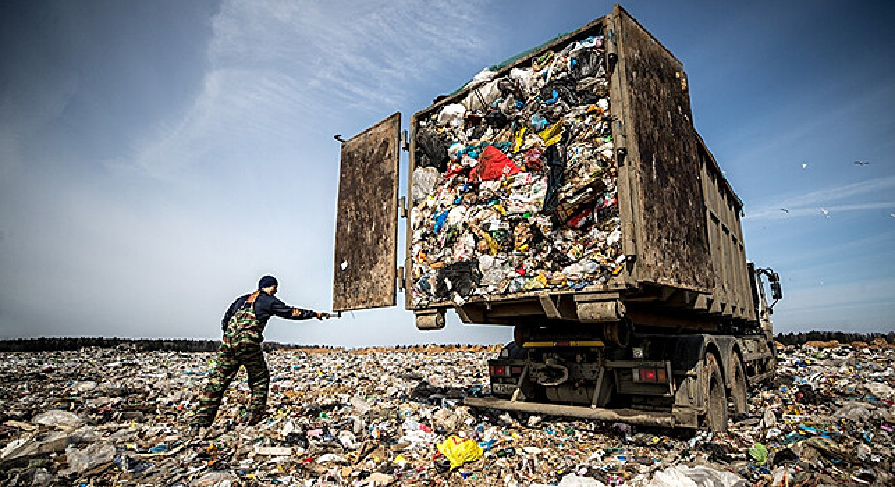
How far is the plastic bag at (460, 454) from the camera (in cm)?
368.4
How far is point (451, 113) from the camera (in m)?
4.49
